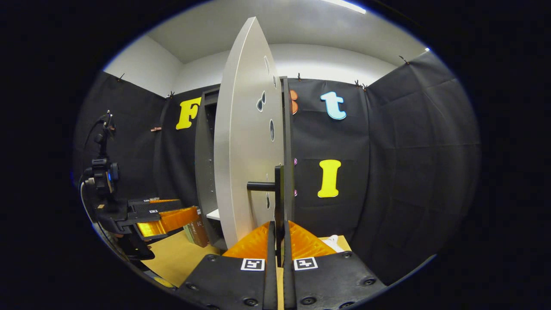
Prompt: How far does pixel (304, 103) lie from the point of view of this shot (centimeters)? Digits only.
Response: 92.0

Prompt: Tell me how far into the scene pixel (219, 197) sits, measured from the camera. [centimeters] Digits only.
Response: 10.1

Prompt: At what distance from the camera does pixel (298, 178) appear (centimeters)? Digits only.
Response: 91.5

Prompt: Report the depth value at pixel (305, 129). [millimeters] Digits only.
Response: 914

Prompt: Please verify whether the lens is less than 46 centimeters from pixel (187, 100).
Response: Nope.

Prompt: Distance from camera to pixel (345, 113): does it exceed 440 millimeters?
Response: Yep.

